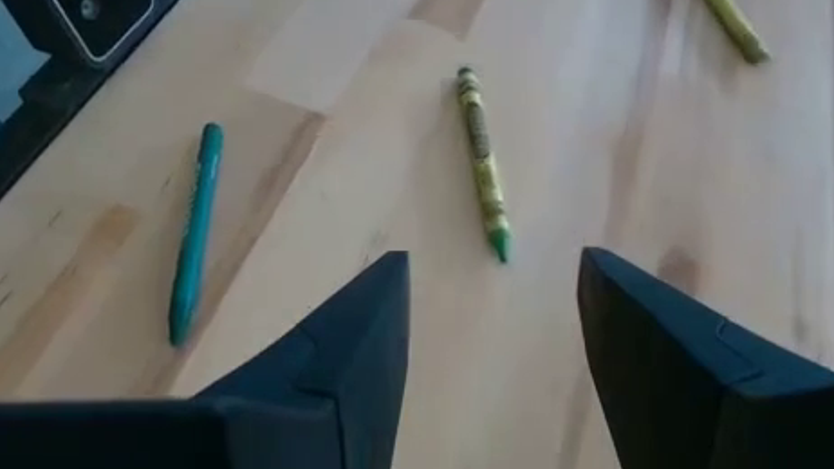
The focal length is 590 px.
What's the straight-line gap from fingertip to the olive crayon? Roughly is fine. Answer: approx. 13 cm
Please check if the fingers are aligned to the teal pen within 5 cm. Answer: no
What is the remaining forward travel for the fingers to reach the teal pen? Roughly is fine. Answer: approx. 9 cm
